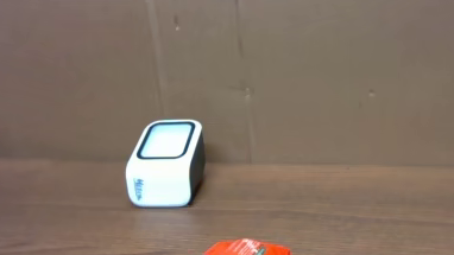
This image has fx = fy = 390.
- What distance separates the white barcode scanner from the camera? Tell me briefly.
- 521 millimeters, roughly.
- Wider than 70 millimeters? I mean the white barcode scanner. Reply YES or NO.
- YES
